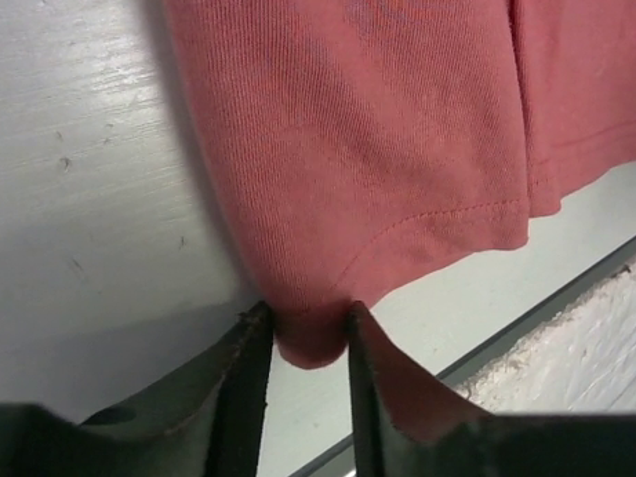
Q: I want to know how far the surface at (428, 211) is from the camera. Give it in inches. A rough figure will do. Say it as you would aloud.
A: six inches
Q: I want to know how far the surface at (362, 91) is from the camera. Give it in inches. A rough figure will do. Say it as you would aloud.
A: five inches
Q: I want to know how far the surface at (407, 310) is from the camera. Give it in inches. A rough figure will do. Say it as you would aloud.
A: eight inches
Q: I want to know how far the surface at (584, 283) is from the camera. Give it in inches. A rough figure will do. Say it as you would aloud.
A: eleven inches
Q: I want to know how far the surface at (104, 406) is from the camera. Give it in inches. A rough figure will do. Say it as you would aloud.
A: five inches
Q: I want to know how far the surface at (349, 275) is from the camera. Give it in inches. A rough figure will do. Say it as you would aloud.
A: six inches
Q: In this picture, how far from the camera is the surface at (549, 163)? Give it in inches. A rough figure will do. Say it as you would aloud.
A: seven inches
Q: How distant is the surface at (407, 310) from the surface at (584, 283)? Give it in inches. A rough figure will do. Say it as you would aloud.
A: five inches
